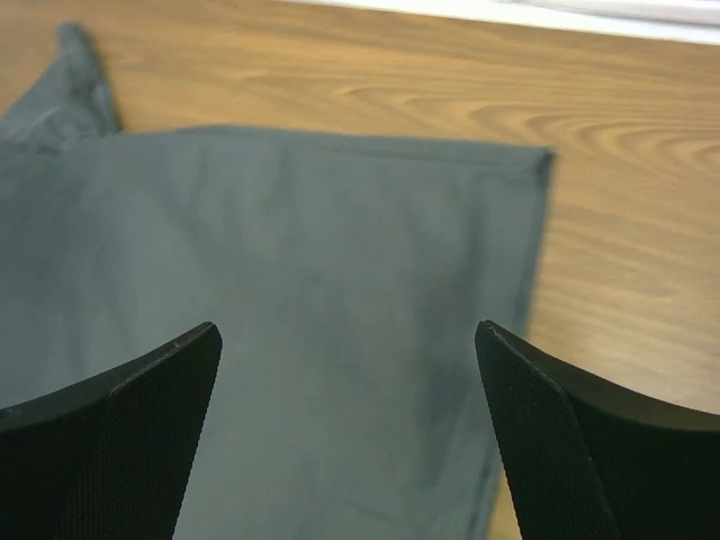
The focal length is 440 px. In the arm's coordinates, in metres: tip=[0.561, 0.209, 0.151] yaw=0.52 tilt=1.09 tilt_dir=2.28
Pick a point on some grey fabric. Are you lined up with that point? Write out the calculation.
Grey fabric: at (345, 261)
Where the gripper would land, going straight down: (429, 340)
Gap right in the image ~ -0.055 m
Gap up in the image ~ 0.055 m
Image right, in the arm's axes = (cos(yaw), sin(yaw)) = (cos(0.52), sin(0.52)) = (0.868, 0.497)
Image up, in the arm's axes = (-sin(yaw), cos(yaw)) = (-0.497, 0.868)
Move = gap right * image right + gap up * image up = -0.055 * (0.868, 0.497) + 0.055 * (-0.497, 0.868) = (-0.075, 0.020) m
New position = tip + move = (0.561, 0.209) + (-0.075, 0.020) = (0.486, 0.229) m
Distance to move = sqrt((-0.075)**2 + 0.020**2) = 0.078 m
Lined up (within 0.02 m)? 0.078 >= 0.02, so no
